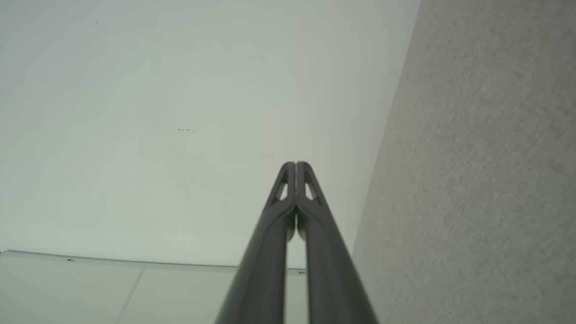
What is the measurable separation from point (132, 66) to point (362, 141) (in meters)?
0.61

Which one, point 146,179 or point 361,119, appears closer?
point 361,119

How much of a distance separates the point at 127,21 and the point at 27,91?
360 millimetres

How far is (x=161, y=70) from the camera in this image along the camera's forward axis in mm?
575

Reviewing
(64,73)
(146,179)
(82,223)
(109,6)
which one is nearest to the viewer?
(109,6)

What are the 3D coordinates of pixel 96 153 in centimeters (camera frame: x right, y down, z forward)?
(-54.2, -2.3, 68.0)

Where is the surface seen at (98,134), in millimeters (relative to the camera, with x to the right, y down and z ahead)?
(-518, -76, 655)

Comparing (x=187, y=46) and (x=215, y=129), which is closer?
(x=187, y=46)

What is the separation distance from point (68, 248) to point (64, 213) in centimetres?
16.1

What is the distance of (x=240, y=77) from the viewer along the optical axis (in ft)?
1.90

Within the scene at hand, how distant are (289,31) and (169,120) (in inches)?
15.67

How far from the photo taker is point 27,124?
0.64 metres

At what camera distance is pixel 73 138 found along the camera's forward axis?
659 mm

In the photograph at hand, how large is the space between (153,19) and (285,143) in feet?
1.38

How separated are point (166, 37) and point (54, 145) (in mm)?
470

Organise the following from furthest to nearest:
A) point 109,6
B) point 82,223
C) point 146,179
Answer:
1. point 82,223
2. point 146,179
3. point 109,6

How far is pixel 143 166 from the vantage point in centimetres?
69.6

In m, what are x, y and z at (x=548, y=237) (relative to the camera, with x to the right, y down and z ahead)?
(0.134, 0.039, 0.114)

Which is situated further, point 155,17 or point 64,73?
point 64,73

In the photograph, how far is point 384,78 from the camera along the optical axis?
57.6 cm

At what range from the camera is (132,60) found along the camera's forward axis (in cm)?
56.0

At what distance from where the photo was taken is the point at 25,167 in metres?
0.72

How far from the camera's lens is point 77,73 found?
0.58m
